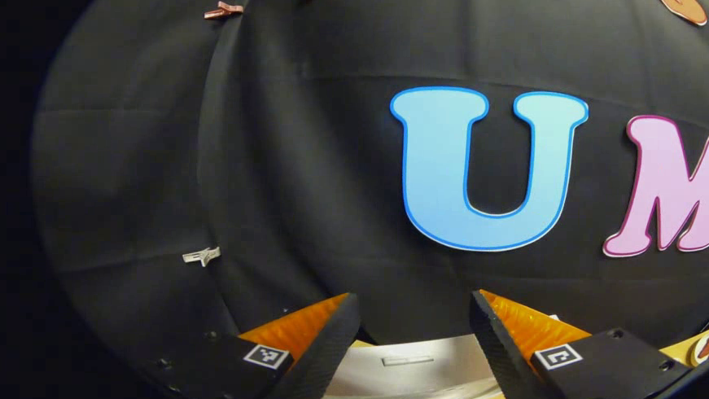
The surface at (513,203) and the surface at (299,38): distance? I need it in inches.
It comes to 21.7 in.
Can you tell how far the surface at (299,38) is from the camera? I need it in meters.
The camera is 0.446 m from the surface at (299,38).
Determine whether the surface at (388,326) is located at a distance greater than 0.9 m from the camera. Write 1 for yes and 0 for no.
0
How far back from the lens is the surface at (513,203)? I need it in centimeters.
About 35.6 cm.
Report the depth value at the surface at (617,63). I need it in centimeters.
The surface at (617,63) sits about 19.7 cm away.
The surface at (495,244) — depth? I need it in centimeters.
Roughly 37.4 cm.
